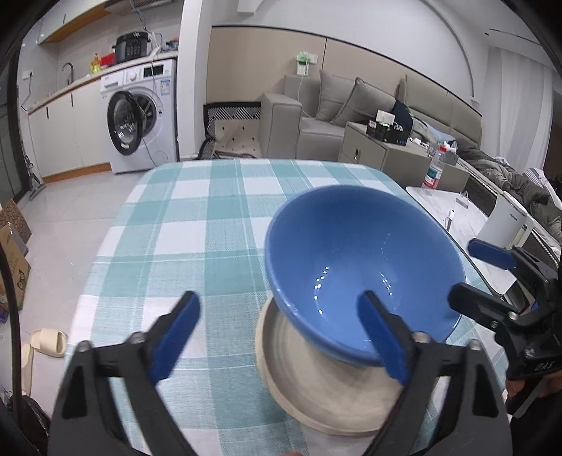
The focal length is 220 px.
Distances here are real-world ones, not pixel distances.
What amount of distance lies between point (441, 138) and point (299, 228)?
2232 mm

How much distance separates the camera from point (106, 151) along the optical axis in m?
1.29

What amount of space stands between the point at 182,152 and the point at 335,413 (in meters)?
1.70

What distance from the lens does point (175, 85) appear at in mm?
1088

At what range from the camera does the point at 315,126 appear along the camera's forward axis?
1.41m

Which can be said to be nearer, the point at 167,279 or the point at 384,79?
the point at 167,279

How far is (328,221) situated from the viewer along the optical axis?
0.21 metres

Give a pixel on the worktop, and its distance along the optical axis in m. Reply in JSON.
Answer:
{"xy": [197, 225], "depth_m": 0.328}

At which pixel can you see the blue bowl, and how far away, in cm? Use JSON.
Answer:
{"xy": [362, 267], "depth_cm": 20.9}

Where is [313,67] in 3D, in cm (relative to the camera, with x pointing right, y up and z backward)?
(31.4, 152.3, -153.3)

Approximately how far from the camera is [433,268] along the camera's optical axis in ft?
0.52

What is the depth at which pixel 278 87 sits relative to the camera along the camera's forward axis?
5.408ft

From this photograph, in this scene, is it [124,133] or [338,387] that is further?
[124,133]

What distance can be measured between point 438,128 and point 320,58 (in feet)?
5.38

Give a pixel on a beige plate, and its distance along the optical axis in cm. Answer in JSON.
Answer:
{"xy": [327, 396], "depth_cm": 14.9}

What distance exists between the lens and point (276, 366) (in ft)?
0.55

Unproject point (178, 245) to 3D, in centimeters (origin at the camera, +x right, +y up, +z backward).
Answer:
(-14.6, -1.8, -28.9)

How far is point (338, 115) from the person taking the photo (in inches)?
59.71

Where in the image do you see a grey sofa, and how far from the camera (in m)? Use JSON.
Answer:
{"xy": [337, 116], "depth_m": 1.516}

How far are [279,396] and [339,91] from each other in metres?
1.92

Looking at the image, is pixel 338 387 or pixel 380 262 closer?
pixel 338 387
